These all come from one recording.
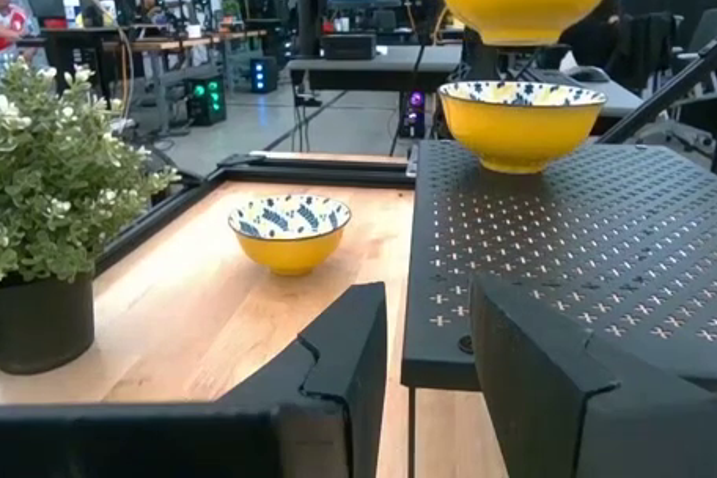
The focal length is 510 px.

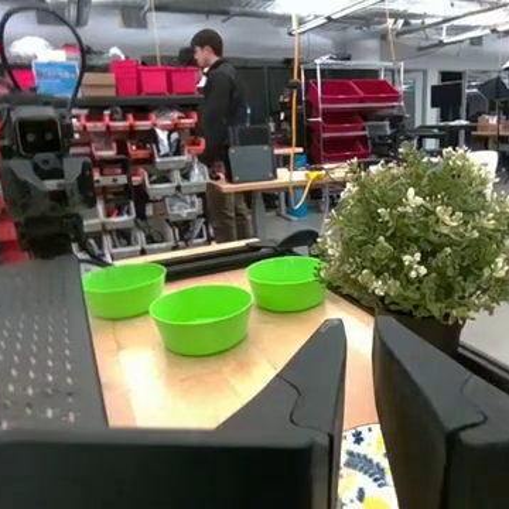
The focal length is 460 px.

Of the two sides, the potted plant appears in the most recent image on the right.
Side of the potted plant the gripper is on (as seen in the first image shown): right
